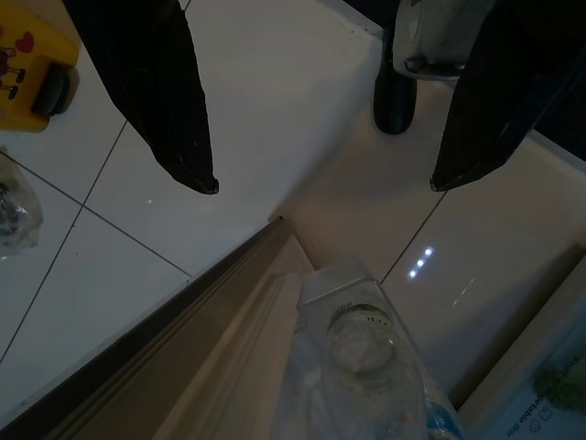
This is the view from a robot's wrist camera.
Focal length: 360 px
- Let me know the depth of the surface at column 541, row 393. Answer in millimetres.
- Around 628mm.
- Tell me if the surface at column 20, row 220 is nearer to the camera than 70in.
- yes
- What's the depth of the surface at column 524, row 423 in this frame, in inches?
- Roughly 24.6in.
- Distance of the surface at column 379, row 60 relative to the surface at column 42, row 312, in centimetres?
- Roughly 90.5cm in a straight line.
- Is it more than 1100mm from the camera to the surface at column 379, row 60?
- no
